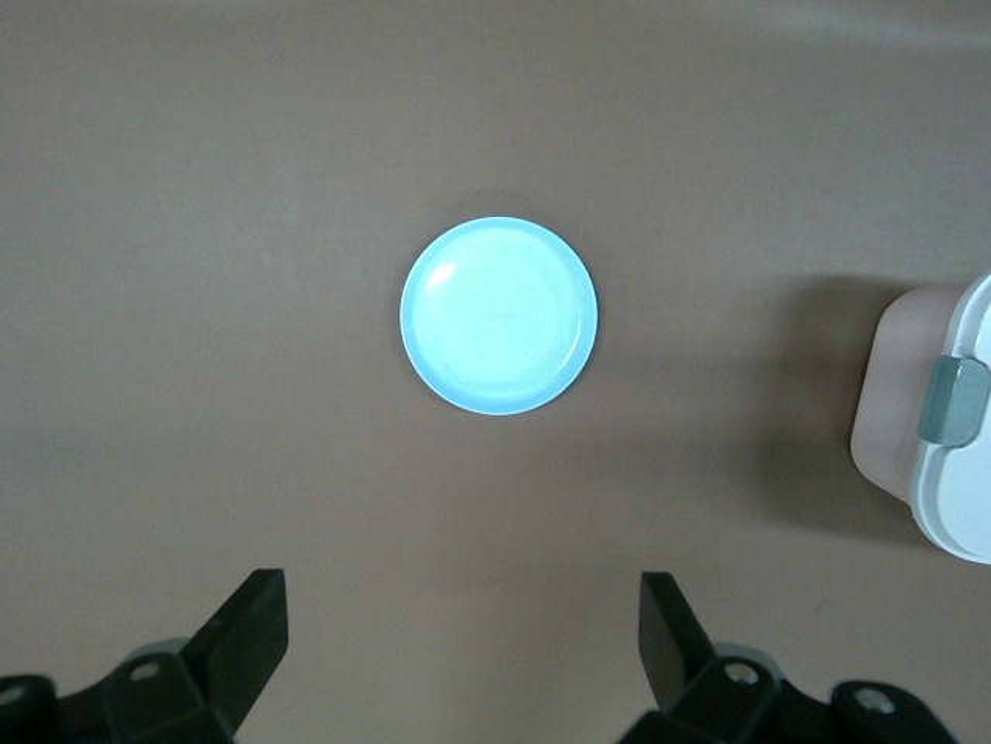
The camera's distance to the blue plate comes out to 23 inches.
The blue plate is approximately 7 inches in width.
